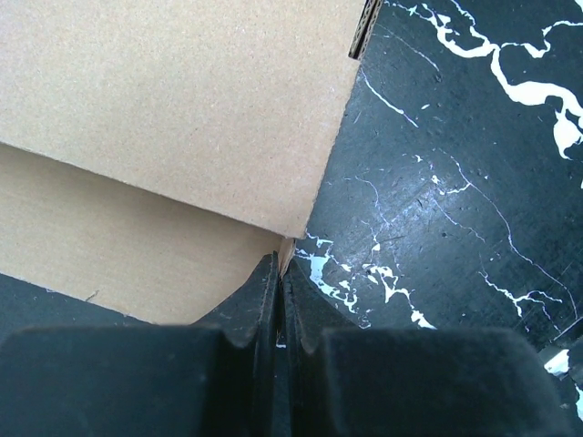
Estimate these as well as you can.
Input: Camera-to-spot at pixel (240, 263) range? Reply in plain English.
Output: The spot at pixel (240, 263) sits about 17.0 cm away.
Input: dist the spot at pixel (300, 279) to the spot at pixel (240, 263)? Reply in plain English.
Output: I'd say 6.2 cm.
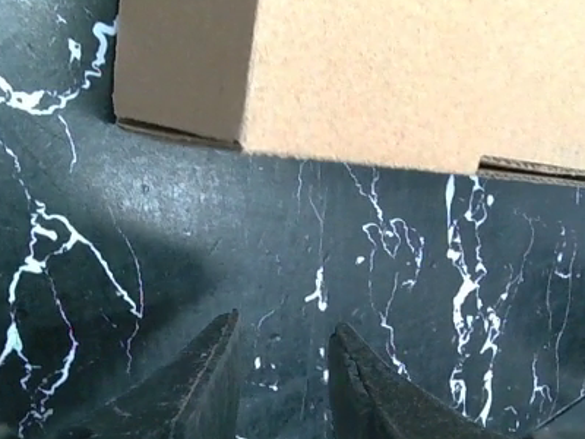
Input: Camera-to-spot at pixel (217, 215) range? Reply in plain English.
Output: The spot at pixel (217, 215) sits about 16.4 cm away.
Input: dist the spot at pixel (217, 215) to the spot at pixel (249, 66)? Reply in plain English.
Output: I'd say 7.9 cm.
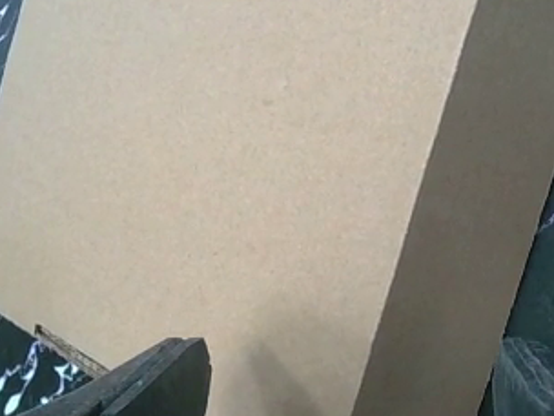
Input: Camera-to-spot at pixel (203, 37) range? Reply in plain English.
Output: The spot at pixel (203, 37) sits about 19.8 cm away.
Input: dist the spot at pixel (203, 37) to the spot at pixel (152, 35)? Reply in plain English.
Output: I'd say 2.2 cm.
